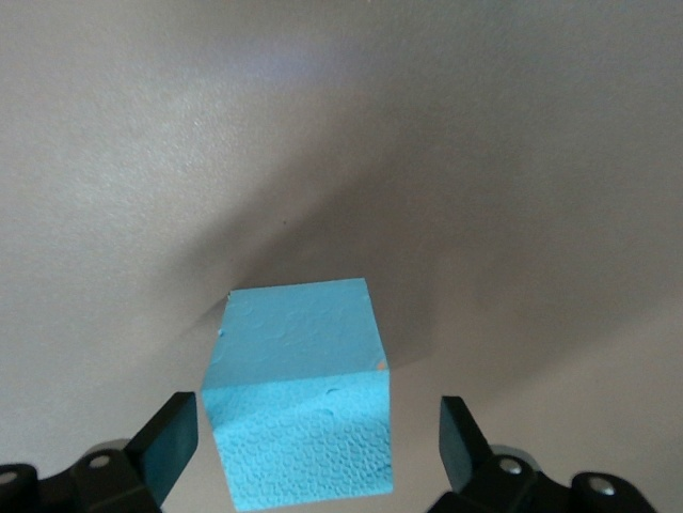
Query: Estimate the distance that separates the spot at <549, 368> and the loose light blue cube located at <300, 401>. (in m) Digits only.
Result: 0.148
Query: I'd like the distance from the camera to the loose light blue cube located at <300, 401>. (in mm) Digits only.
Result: 130
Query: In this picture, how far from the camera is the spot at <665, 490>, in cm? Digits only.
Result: 26.8
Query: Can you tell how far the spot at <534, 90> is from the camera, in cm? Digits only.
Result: 15.7
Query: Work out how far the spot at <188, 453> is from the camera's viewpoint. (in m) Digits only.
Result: 0.144
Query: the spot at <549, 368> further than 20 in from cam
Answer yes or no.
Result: No.
